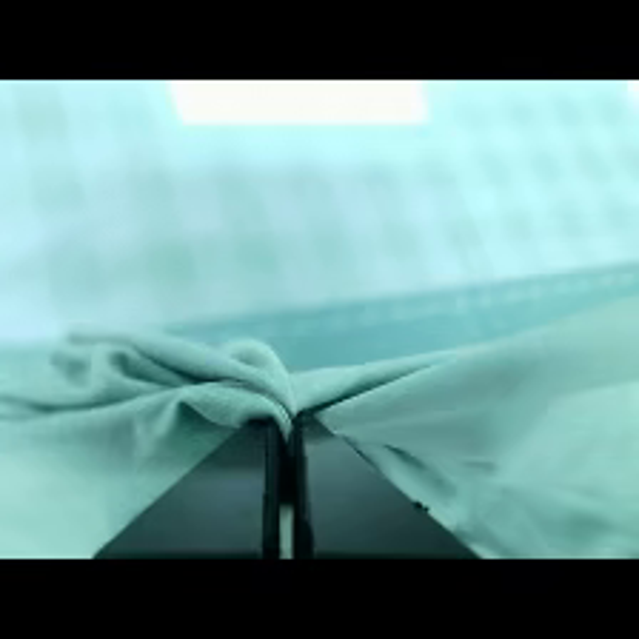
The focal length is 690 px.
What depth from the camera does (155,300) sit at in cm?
53.6

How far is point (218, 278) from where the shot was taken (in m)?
0.561

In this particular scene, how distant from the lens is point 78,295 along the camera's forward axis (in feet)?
1.697

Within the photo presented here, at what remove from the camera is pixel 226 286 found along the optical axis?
0.561m

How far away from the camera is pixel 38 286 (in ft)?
1.667

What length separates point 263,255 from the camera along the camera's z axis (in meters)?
0.582

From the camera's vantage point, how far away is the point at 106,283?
1.735 feet

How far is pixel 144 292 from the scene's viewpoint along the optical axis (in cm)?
53.6

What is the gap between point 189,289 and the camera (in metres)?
0.549
